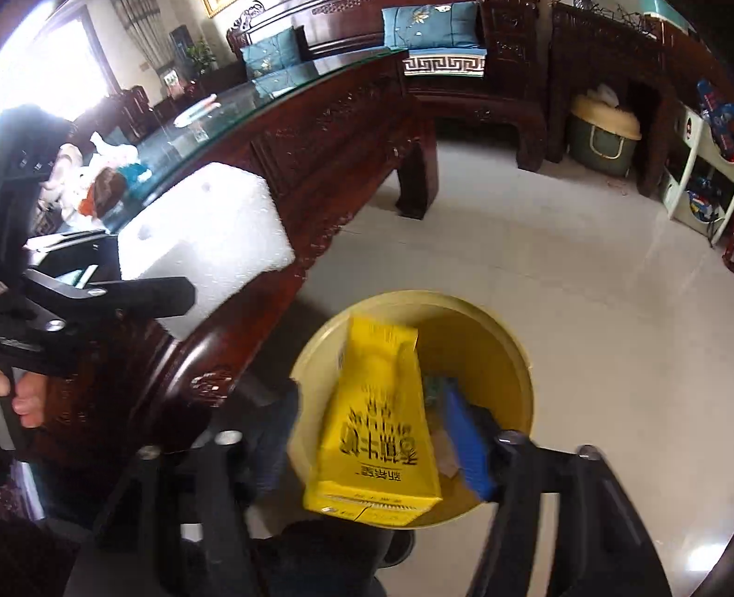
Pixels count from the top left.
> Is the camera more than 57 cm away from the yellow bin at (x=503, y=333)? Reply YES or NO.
NO
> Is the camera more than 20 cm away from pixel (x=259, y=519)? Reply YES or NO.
YES
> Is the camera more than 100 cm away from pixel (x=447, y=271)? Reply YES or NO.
NO
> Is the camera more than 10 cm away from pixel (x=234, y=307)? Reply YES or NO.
YES
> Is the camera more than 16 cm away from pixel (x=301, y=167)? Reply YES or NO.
YES
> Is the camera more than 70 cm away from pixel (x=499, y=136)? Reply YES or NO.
YES
